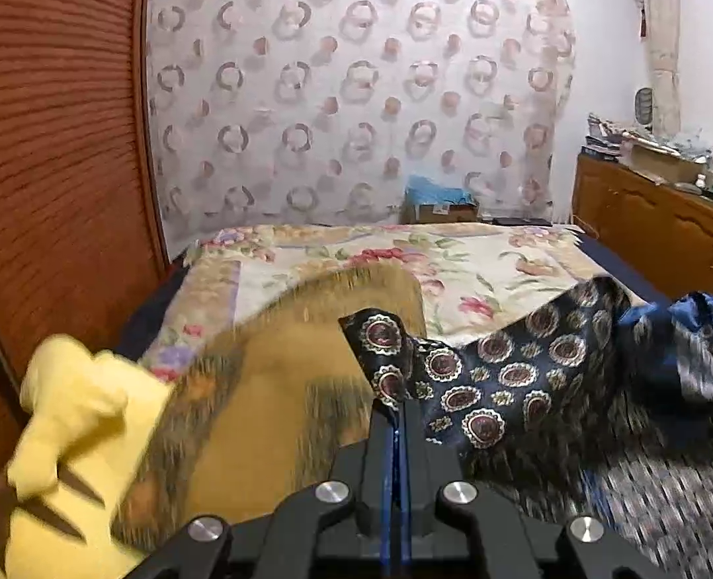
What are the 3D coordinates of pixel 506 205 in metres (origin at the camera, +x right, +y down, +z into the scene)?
(0.816, -0.468, 2.104)

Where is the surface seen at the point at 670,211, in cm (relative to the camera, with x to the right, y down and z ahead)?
(135.4, -36.1, 136.7)

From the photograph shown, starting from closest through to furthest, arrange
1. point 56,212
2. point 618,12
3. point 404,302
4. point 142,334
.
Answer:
point 404,302 < point 56,212 < point 142,334 < point 618,12

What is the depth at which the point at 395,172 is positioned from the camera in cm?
201.2

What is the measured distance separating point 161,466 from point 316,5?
2012 millimetres

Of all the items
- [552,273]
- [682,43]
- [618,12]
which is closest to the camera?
[552,273]

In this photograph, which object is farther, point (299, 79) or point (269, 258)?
point (299, 79)

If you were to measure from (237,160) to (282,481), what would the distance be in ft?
6.354

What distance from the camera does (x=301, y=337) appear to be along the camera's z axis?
282mm

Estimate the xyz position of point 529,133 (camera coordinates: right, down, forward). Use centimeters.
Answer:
(90.3, -84.5, 192.2)

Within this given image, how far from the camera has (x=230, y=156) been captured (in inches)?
73.91

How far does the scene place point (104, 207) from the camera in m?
0.798

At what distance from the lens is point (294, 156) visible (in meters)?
1.918

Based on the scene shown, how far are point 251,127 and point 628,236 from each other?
6.333 ft

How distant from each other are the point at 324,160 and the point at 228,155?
48.1 cm

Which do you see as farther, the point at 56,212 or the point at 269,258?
the point at 269,258

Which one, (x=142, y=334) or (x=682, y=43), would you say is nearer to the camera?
(x=142, y=334)

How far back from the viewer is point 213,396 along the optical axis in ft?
0.854

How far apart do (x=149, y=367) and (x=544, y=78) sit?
215.1 cm

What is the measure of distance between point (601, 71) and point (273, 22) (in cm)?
180.5

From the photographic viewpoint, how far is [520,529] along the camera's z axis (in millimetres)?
60

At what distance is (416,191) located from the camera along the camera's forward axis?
2006 mm

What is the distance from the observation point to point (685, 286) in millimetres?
1300
